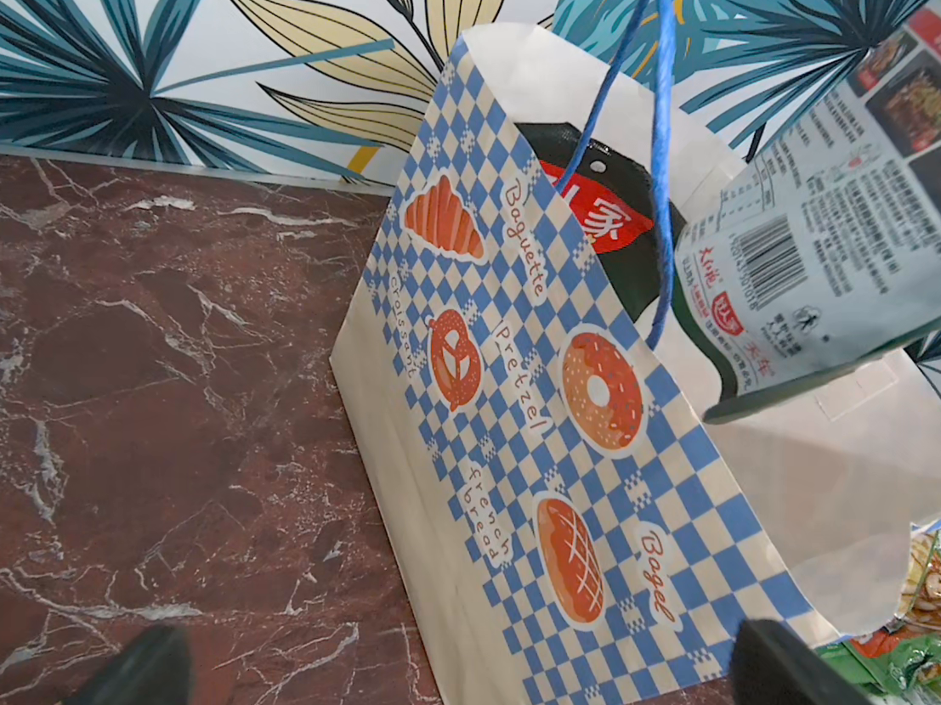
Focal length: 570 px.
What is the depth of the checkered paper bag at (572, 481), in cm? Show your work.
Physical size: about 28.2 cm
Endpoints: (431, 101), (652, 696)
Apparent size = sqrt((652 - 431)^2 + (696 - 101)^2) = 635 px
Distance = focal length * physical size / apparent size = 570 * 28.2 / 635 = 25.3 cm
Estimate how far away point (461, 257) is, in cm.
30.9
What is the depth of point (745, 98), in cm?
70.9
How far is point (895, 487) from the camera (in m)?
0.266
